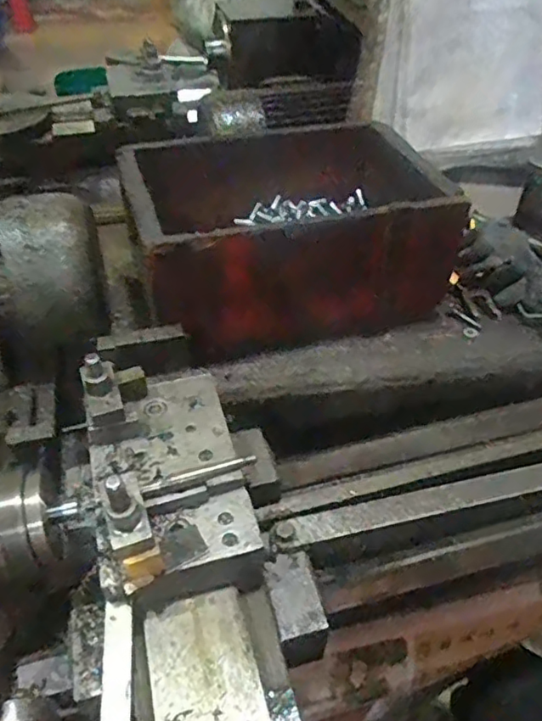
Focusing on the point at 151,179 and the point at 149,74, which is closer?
the point at 151,179

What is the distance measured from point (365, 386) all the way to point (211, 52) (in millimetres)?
862

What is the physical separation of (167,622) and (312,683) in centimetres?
21.3

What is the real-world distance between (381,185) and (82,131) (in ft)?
2.233

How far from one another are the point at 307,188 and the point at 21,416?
497 millimetres

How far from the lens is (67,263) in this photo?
61.8 cm

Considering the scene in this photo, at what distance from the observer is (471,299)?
29.63 inches

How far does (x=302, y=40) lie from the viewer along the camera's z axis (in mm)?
1273

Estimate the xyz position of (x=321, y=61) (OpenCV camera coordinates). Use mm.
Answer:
(113, -671, 1299)

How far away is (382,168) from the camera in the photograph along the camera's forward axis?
2.621 ft

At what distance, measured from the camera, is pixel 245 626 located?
0.411 m

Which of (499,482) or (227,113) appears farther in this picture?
(227,113)

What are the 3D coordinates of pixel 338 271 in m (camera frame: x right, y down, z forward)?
(0.077, -0.102, 0.659)

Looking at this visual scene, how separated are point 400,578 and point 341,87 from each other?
0.713 m

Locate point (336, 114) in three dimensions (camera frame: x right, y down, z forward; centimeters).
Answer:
(10.0, -37.5, 88.1)

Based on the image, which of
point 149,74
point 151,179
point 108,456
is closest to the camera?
point 108,456

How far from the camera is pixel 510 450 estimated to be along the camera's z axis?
1.901 ft

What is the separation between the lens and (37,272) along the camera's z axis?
613 millimetres

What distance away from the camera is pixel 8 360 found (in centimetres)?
66.2

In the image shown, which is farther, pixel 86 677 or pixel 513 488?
pixel 513 488

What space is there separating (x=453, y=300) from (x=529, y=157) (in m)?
0.282

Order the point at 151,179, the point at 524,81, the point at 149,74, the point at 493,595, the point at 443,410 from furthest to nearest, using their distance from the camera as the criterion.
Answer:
the point at 149,74, the point at 524,81, the point at 151,179, the point at 443,410, the point at 493,595

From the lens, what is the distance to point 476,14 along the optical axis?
0.816 metres
